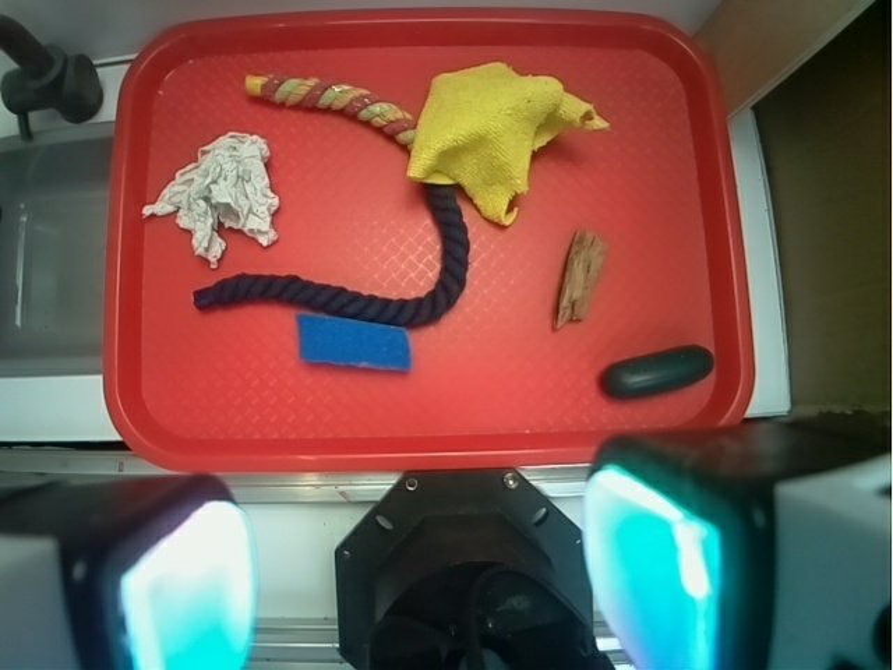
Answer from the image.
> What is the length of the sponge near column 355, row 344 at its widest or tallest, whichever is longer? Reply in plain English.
Around 6.9 cm, longest side.
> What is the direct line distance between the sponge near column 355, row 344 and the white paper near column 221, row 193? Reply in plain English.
Looks like 12.5 cm.
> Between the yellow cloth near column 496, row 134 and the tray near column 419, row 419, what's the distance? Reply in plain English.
Estimated: 17.9 cm.
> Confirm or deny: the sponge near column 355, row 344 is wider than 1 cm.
yes
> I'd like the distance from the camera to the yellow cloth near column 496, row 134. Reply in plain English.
I'd say 26.4 cm.
